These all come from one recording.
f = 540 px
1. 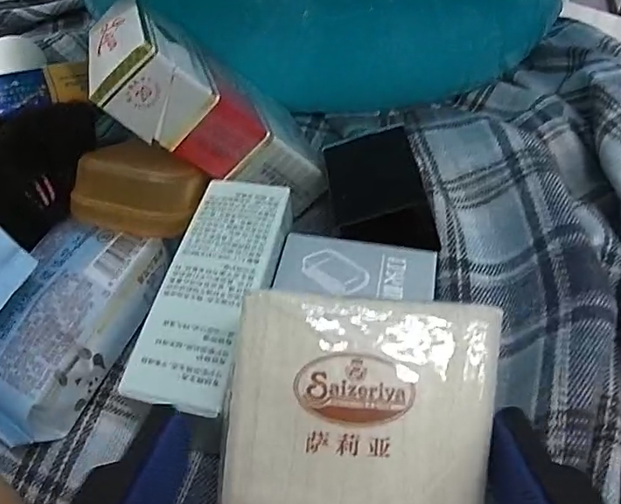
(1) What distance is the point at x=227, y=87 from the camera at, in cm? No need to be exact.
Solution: 16 cm
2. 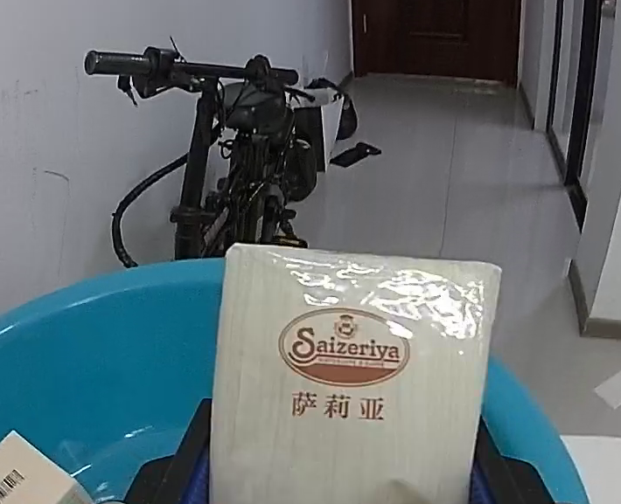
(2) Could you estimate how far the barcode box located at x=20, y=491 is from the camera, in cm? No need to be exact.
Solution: 20 cm
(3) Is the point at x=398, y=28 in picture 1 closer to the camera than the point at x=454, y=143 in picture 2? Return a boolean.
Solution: true
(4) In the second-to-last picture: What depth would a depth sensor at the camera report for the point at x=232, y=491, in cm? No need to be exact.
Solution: 10 cm
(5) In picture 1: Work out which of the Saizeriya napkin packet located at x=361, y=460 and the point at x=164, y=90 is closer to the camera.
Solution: the Saizeriya napkin packet located at x=361, y=460
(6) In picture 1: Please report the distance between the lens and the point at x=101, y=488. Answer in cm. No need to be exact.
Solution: 8 cm
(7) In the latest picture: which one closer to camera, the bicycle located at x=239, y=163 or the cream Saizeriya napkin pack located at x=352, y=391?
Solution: the cream Saizeriya napkin pack
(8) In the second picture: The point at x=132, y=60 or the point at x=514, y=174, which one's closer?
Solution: the point at x=132, y=60
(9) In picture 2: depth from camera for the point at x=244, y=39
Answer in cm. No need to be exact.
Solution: 198 cm
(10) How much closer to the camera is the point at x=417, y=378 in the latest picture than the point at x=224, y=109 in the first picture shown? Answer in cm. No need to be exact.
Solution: 6 cm
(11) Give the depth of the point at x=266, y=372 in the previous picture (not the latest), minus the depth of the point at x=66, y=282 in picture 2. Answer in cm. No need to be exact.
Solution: -104 cm
